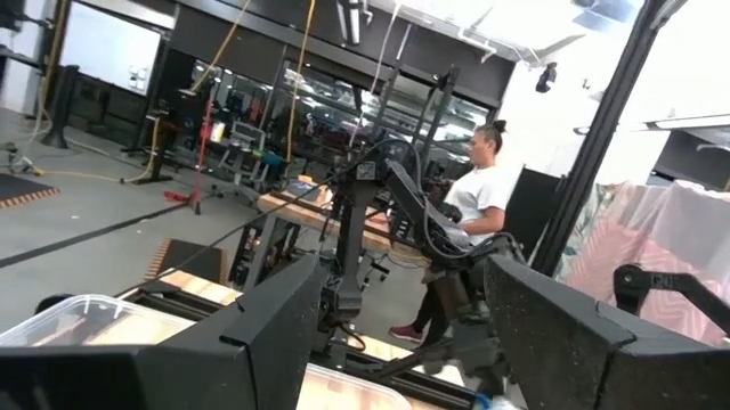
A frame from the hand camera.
What's the z-distance of pixel (116, 106) from the camera?

about 15.7 feet

What's the z-distance of pixel (81, 140) from the camera?

about 15.5 feet

What's the z-distance of pixel (245, 203) from the camera?

about 16.3 feet

What's the z-distance of pixel (104, 240) from the camera?

about 9.1 feet

What's the z-distance of pixel (298, 89) from the camera?

about 15.8 feet

